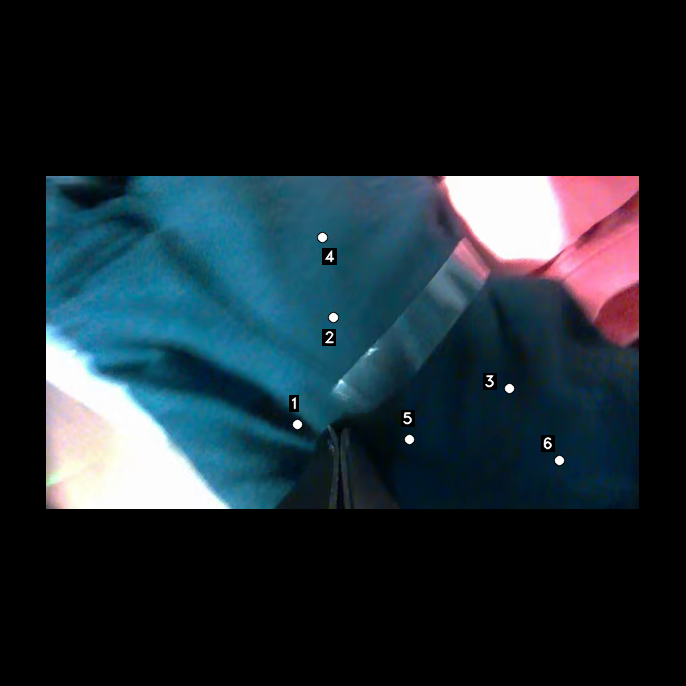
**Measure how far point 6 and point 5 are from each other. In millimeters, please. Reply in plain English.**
Going straight from point 6 to point 5 covers 48 millimeters.

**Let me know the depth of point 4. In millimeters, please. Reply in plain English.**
Point 4 lies at roughly 109 millimeters from the camera.

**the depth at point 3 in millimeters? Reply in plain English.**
Looking through the camera, point 3 is about 99 millimeters away.

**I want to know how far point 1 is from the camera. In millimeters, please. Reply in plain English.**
The image puts point 1 at a depth of 106 millimeters.

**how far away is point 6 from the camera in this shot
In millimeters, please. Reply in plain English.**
From the viewpoint of this photo, point 6 is 96 millimeters away.

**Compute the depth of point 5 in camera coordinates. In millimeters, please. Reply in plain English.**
The camera sees point 5 at a depth of 100 millimeters.

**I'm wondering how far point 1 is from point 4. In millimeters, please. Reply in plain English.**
In the real scene, point 4 and point 1 are separated by 67 millimeters, point to point.

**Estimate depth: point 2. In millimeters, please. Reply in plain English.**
Point 2 appears at a camera distance of 107 millimeters.

